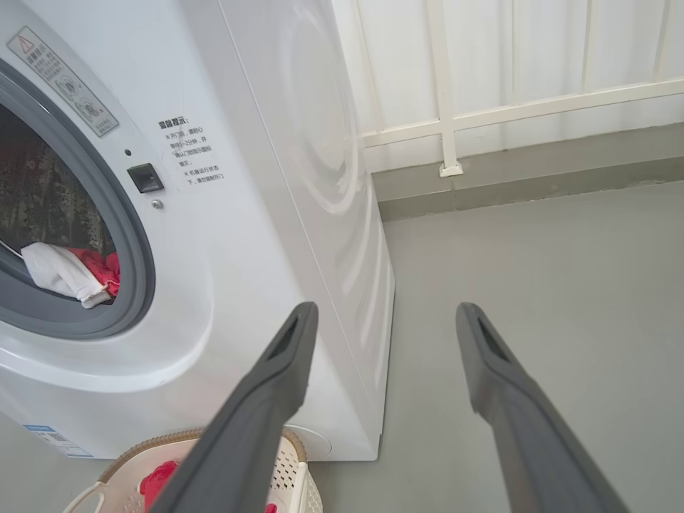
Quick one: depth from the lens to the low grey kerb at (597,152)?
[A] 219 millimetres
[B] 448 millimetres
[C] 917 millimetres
C
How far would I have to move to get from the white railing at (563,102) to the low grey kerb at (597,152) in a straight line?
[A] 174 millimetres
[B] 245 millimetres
A
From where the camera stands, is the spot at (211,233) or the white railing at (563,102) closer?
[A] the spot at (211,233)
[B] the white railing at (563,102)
A
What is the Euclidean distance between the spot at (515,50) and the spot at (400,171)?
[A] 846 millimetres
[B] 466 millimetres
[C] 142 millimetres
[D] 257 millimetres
B
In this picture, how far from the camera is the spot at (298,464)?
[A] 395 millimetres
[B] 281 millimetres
A
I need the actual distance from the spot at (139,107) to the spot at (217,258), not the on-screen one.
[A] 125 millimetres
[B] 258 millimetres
A
